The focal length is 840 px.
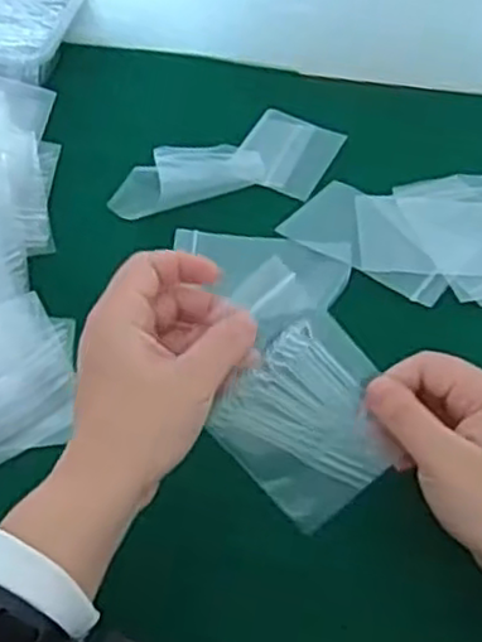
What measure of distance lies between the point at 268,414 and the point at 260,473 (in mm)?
33

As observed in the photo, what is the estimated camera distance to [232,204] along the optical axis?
0.603 metres

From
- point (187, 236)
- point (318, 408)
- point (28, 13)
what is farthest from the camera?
point (28, 13)

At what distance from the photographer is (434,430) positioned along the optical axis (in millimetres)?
385

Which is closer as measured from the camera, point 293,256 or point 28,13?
point 293,256

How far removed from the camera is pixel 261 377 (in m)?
0.400

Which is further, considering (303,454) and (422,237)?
(422,237)

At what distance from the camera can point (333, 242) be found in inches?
22.66

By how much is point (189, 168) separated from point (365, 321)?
17.4cm

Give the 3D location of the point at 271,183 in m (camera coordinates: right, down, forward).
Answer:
(0.023, -0.102, 0.621)

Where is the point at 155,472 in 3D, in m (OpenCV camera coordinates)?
(-0.037, 0.067, 0.365)

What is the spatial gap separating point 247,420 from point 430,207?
0.900 ft

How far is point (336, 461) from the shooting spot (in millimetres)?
416

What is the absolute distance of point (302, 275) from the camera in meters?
0.560

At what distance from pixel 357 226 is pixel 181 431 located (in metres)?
0.269

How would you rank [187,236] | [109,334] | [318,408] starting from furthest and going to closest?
[187,236]
[318,408]
[109,334]

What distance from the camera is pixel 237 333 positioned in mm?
377

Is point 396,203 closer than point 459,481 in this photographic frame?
No

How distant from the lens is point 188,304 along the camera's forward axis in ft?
1.326

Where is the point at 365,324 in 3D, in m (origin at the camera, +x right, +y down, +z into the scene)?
(0.078, 0.002, 0.527)

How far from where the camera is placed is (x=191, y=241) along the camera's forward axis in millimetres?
565

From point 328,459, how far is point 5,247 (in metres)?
0.231

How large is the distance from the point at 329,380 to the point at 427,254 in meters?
0.193
